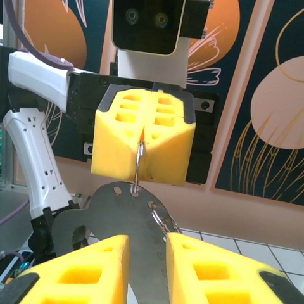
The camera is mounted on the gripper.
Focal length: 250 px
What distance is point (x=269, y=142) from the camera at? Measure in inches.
28.5

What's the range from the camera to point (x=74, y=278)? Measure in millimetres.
71

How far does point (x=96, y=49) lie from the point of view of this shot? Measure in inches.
25.5

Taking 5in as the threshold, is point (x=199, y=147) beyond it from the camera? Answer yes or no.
yes

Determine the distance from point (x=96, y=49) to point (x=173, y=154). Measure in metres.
0.614

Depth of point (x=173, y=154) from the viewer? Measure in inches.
4.7

